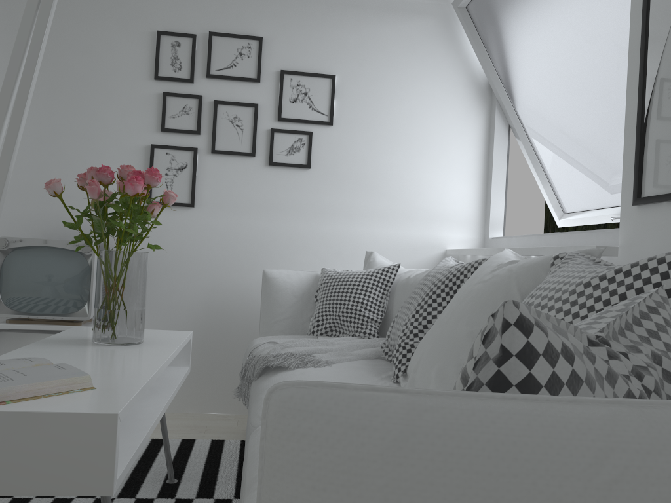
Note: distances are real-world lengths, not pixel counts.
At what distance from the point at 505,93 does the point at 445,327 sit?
75.4 inches

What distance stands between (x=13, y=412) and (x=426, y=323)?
1211mm

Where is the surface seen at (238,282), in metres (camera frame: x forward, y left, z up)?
(3.01, 0.50, -0.16)

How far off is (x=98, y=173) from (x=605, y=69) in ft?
6.34

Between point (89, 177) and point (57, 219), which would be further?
point (57, 219)

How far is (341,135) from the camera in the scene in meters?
3.09

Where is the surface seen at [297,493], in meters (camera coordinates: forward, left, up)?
(0.31, 0.02, -0.13)

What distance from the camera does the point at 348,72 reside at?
10.1 ft

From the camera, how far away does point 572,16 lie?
232cm

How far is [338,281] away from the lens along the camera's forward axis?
8.57 feet

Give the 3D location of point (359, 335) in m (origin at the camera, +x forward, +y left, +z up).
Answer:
(2.44, -0.10, -0.35)

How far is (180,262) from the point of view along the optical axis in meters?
2.98

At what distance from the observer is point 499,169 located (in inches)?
123

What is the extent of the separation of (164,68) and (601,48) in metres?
2.04

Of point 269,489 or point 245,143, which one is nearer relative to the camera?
point 269,489

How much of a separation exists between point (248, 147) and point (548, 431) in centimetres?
284

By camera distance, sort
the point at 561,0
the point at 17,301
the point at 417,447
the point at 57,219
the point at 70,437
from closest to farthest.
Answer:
the point at 417,447 < the point at 70,437 < the point at 561,0 < the point at 17,301 < the point at 57,219

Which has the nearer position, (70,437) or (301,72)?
(70,437)

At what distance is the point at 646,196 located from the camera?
5.29 feet

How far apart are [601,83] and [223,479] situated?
2134 millimetres

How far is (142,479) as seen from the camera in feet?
6.86

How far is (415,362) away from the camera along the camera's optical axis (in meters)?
1.69

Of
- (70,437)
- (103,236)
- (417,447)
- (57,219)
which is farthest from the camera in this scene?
(57,219)
